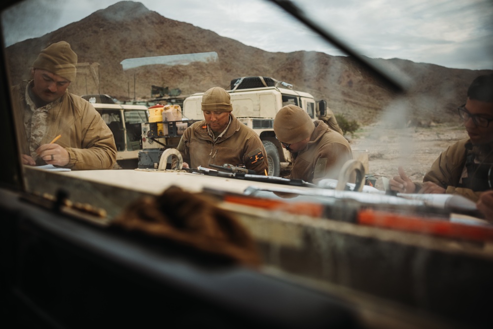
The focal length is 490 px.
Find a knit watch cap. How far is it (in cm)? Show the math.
Location: (58, 60)
Endpoints: (39, 54), (76, 66)
Size in the image = sqrt((76 - 39)^2 + (66 - 54)^2) = 39 px
Actual size ≈ 24.7 cm
Distance from the camera = focal length * actual size / size in the image = 490 * 24.7 / 39 = 310.3 cm
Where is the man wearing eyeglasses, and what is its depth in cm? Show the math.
Location: (311, 145)
Endpoints: (278, 111), (338, 173)
Size in the image = sqrt((338 - 278)^2 + (173 - 111)^2) = 86 px
Actual size ≈ 64.3 cm
Distance from the camera = focal length * actual size / size in the image = 490 * 64.3 / 86 = 366.4 cm
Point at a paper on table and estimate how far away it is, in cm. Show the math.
Location: (52, 168)
Endpoints: (36, 166), (70, 169)
Size in the image = sqrt((70 - 36)^2 + (169 - 166)^2) = 34 px
Actual size ≈ 20.6 cm
Distance from the camera = focal length * actual size / size in the image = 490 * 20.6 / 34 = 296.9 cm
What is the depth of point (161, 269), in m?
1.676
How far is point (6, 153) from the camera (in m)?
2.745
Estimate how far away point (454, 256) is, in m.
1.525
